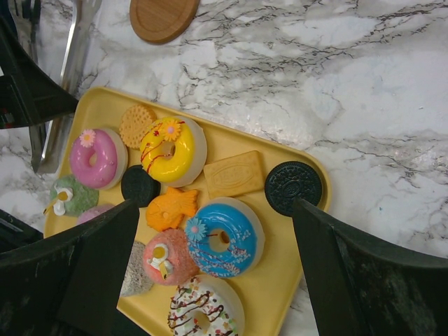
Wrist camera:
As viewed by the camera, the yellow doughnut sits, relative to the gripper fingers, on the left.
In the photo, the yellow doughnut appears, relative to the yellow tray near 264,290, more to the left.
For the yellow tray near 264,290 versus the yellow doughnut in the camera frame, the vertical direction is down.
